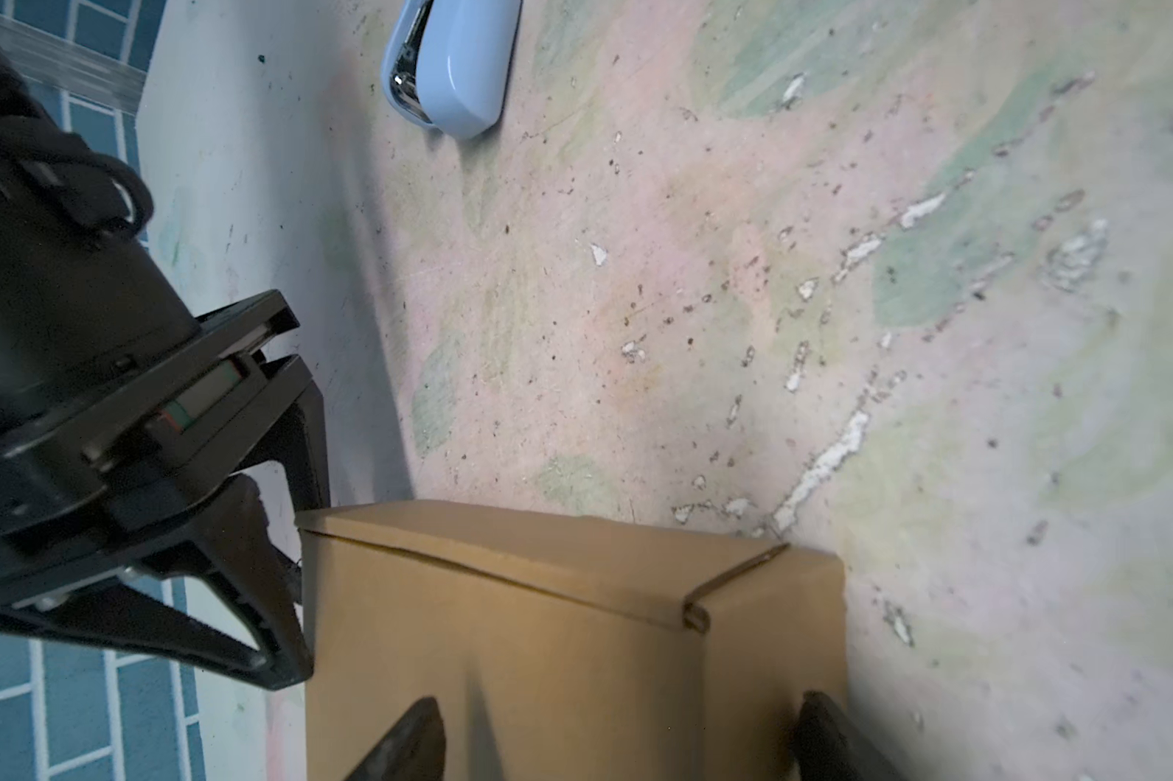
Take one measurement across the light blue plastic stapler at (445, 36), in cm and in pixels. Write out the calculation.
True size: about 4.1 cm
Opposite edges: (393, 26), (514, 49)
Size in the image = sqrt((514 - 393)^2 + (49 - 26)^2) = 123 px
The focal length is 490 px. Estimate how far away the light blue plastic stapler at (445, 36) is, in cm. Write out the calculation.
Depth = focal length * true size / size in the image = 490 * 4.1 / 123 = 16.3 cm
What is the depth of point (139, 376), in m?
0.109
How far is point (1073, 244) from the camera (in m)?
0.087
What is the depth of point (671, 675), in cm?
7.8
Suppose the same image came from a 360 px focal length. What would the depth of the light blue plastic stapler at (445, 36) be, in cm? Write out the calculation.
Depth = focal length * true size / size in the image = 360 * 4.1 / 123 = 12.0 cm
